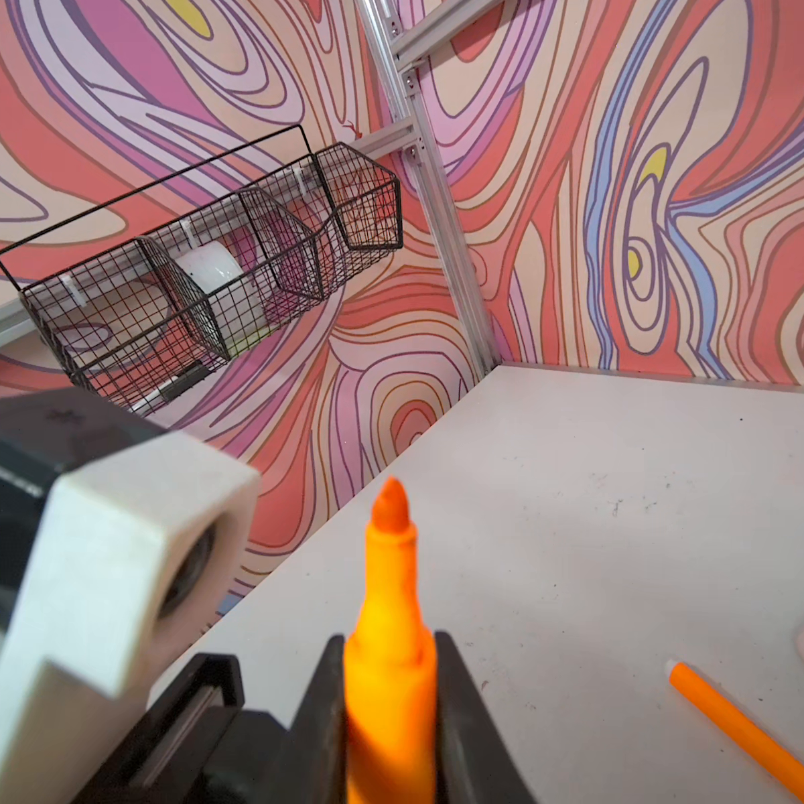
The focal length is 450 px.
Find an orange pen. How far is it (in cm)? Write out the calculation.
Pixel: (392, 662)
Endpoints: (347, 639), (435, 641)
Size in the image = sqrt((435 - 347)^2 + (641 - 639)^2) = 88 px
Real size: about 1.5 cm
Distance from the camera = focal length * real size / size in the image = 450 * 1.5 / 88 = 7.7 cm
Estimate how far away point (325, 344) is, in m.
0.647
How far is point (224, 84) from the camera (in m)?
0.531
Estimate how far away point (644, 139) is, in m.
0.485
